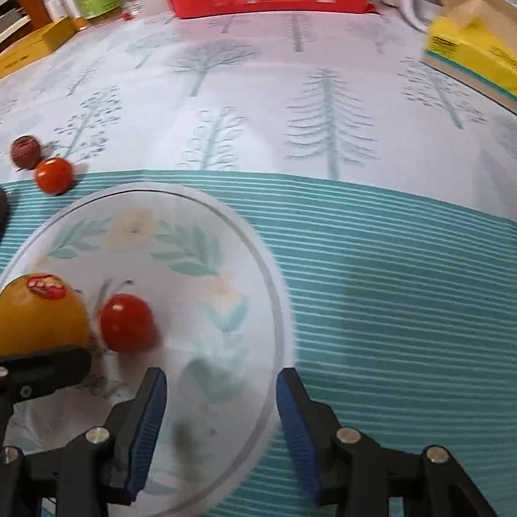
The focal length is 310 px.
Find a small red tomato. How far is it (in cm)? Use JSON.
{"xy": [126, 319], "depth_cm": 13.0}
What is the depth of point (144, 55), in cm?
27.3
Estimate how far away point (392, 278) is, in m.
0.137
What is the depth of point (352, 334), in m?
0.132
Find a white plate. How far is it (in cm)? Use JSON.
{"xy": [168, 245], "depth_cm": 16.5}
